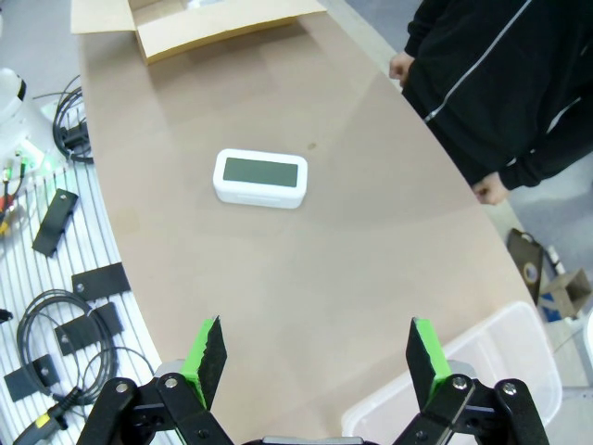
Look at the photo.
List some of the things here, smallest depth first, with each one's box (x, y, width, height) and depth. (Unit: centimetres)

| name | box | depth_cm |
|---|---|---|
| clear plastic container | [342, 302, 220, 143] | 44.7 |
| white digital clock | [213, 148, 95, 61] | 48.0 |
| open cardboard box | [71, 0, 254, 64] | 49.2 |
| black rectangular plate | [55, 302, 68, 54] | 53.0 |
| black rectangular plate | [71, 262, 60, 38] | 57.2 |
| black rectangular plate | [32, 189, 46, 68] | 58.7 |
| small brown cardboard box | [538, 270, 54, 52] | 131.1 |

